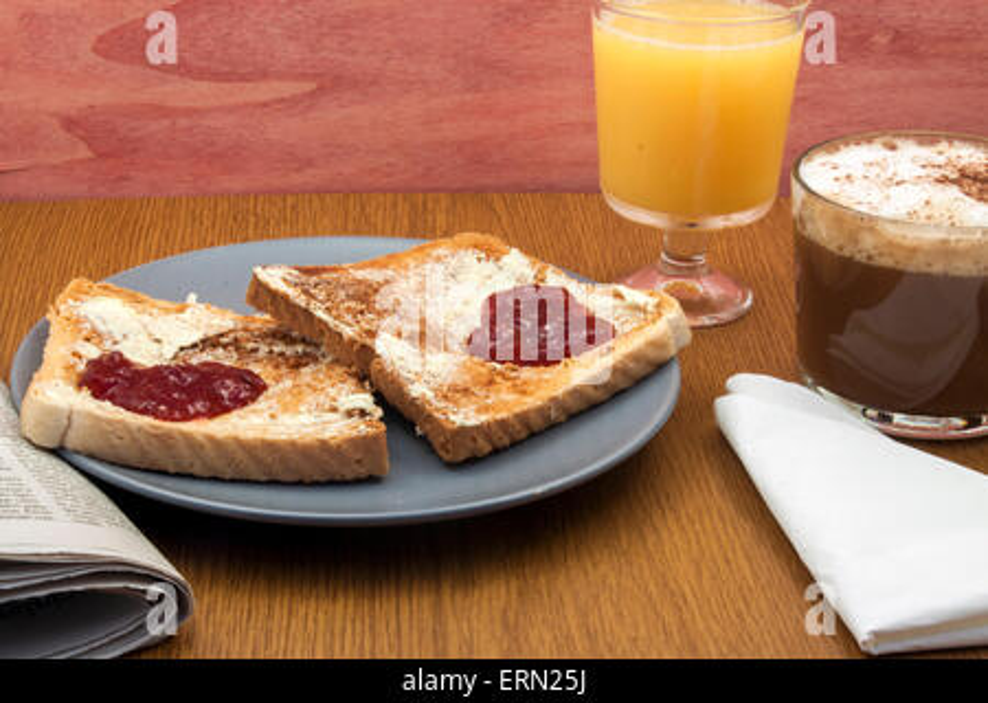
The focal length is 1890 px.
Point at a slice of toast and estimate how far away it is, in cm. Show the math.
Position in the image: (438, 332)
Opposite edges: (249, 302), (657, 367)
Apparent span = sqrt((657 - 249)^2 + (367 - 302)^2) = 413 px
True span: about 14.4 cm
Depth = focal length * true span / apparent span = 1890 * 14.4 / 413 = 65.9 cm
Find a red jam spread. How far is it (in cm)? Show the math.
Position in the image: (172, 387)
Opposite edges: (80, 381), (260, 394)
Apparent span = sqrt((260 - 80)^2 + (394 - 381)^2) = 180 px
True span: about 5.8 cm
Depth = focal length * true span / apparent span = 1890 * 5.8 / 180 = 60.9 cm
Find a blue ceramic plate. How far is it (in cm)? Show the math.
Position in the image: (407, 455)
Opposite edges: (18, 350), (618, 462)
Apparent span = sqrt((618 - 18)^2 + (462 - 350)^2) = 610 px
True span: about 19.2 cm
Depth = focal length * true span / apparent span = 1890 * 19.2 / 610 = 59.5 cm
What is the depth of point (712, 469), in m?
0.632
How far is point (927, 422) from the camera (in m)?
0.649
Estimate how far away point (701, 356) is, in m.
0.713
